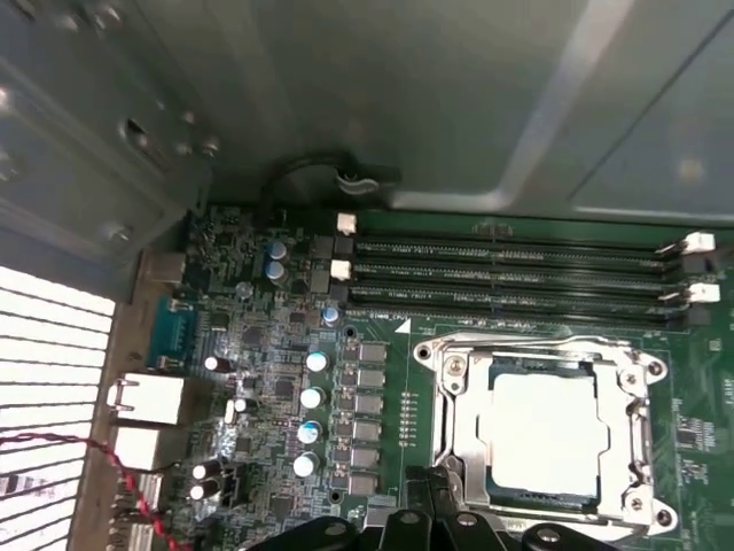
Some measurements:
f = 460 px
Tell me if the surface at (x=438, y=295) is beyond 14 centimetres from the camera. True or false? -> True.
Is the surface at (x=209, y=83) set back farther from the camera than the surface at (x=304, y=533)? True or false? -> True.
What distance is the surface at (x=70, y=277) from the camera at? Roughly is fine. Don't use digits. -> Fifteen centimetres.
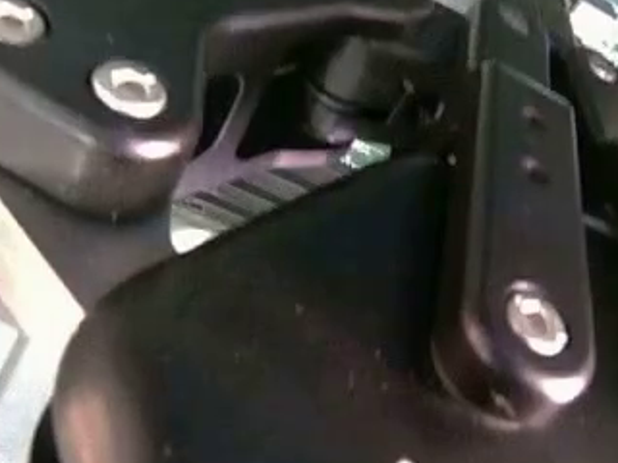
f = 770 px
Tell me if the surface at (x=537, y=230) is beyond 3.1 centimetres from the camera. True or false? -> True.
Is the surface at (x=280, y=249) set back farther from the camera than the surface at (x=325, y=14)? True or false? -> False.
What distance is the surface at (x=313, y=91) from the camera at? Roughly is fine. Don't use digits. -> Eleven centimetres.
